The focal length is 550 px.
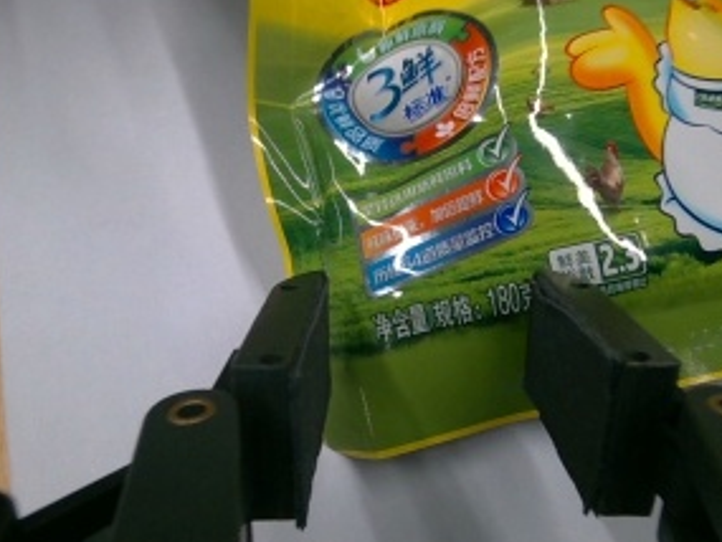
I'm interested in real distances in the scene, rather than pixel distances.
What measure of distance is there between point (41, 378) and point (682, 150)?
0.540 ft

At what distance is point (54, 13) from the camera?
0.660 ft

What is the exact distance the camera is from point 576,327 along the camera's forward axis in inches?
2.99

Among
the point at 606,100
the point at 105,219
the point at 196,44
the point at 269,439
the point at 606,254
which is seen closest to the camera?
the point at 269,439

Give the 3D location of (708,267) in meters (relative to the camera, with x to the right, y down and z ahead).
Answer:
(0.078, -0.001, 0.120)

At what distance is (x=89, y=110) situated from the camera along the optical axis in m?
0.178

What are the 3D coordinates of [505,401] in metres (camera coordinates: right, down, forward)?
(0.028, 0.025, 0.106)

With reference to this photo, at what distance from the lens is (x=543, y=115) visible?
13.1 cm

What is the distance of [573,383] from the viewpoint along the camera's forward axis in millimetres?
76

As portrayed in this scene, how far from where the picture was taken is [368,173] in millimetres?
136

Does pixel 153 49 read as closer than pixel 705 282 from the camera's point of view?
No

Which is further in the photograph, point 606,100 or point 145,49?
point 145,49

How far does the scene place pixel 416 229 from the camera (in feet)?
0.428

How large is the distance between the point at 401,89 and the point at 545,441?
9.0 cm

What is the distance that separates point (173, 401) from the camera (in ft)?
0.222

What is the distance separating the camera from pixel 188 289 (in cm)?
14.5

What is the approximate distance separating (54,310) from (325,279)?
8.7cm

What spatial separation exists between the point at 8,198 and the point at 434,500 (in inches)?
5.74

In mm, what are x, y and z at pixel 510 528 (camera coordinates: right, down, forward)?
(31, 53, 112)

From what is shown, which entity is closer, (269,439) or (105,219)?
(269,439)

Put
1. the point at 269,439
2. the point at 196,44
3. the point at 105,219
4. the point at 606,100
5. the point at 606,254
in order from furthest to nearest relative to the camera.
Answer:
1. the point at 196,44
2. the point at 105,219
3. the point at 606,100
4. the point at 606,254
5. the point at 269,439

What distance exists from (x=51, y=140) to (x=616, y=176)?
0.534ft

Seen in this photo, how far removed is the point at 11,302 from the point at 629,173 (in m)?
0.160
